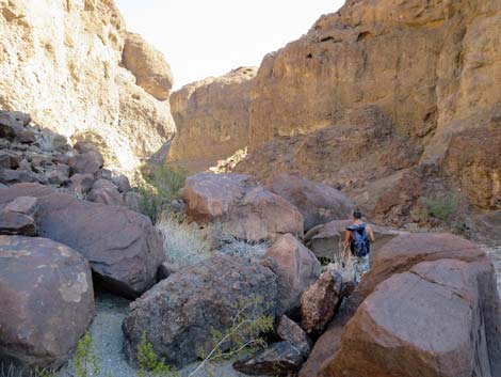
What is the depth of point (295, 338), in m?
3.418
